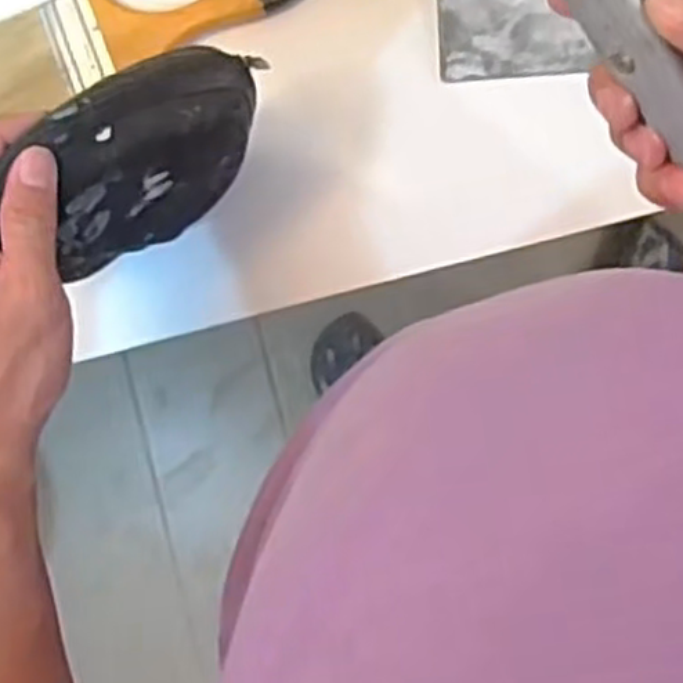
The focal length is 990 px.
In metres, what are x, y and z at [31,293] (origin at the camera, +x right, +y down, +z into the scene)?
(-0.131, -0.021, 0.417)

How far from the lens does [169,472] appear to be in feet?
4.64

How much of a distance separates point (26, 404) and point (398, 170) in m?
0.27

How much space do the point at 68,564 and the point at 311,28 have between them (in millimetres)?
1022

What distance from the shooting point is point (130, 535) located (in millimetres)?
1417

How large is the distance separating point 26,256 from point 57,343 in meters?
0.04

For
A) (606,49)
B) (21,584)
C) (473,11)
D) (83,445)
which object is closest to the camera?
(606,49)

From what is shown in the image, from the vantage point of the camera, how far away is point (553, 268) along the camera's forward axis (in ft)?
4.19

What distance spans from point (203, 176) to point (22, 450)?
171mm

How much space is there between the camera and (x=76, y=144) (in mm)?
433

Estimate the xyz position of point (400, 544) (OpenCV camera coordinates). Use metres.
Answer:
(0.016, 0.053, 0.274)

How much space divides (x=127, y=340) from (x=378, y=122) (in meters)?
0.20

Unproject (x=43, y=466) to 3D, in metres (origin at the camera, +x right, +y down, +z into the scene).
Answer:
(-0.405, 0.166, 1.376)

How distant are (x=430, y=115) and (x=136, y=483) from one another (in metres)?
0.95

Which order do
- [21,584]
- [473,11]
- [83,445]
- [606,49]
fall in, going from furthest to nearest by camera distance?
[83,445]
[473,11]
[21,584]
[606,49]

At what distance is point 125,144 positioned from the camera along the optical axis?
442mm

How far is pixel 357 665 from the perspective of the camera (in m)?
0.24

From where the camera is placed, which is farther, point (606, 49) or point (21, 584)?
point (21, 584)

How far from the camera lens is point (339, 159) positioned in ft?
1.94

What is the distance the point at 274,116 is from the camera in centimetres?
58.8

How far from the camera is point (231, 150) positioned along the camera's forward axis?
0.51 metres

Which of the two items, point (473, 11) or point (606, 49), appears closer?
point (606, 49)
